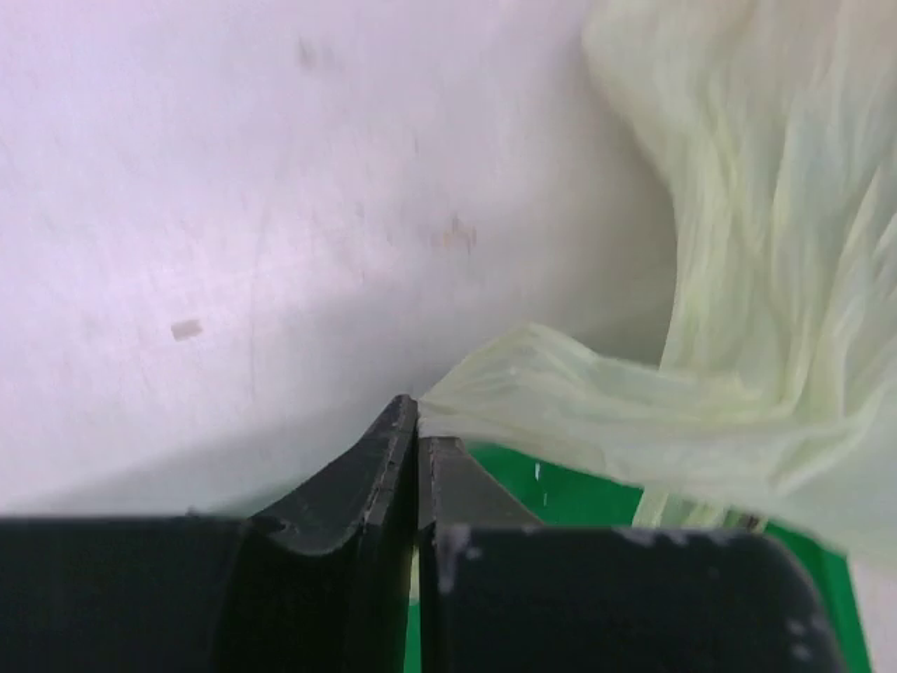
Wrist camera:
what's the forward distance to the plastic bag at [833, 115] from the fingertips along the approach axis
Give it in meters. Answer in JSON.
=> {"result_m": 0.146}
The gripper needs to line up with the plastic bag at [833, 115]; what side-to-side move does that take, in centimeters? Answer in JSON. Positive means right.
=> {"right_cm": 16.3}
